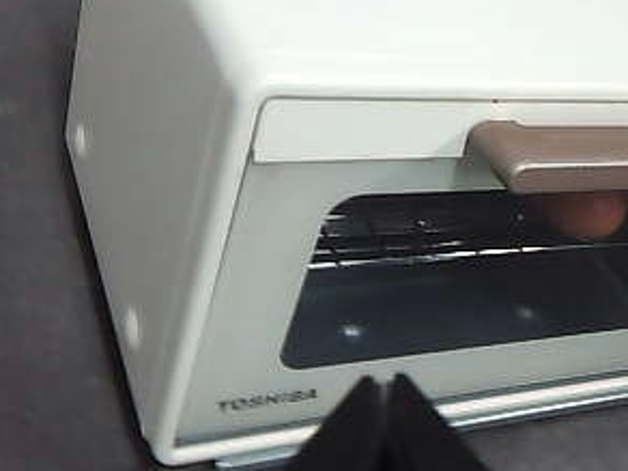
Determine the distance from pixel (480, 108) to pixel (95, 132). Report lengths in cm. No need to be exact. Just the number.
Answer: 20
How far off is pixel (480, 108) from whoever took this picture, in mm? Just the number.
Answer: 310
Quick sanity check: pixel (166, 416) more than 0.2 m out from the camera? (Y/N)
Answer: Y
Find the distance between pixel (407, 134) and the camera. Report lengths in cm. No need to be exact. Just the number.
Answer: 31
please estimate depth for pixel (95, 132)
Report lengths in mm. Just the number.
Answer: 446
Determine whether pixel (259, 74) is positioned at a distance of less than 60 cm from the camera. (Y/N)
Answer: Y
